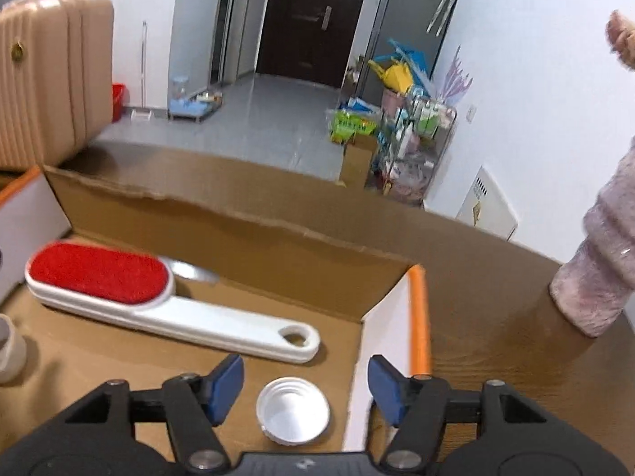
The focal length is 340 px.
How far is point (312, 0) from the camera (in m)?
3.074
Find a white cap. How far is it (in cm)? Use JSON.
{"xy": [293, 410], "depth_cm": 18.1}
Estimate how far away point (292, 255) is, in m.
0.221
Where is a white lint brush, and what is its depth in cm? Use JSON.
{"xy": [126, 291], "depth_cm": 19.6}
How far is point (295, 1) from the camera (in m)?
3.101
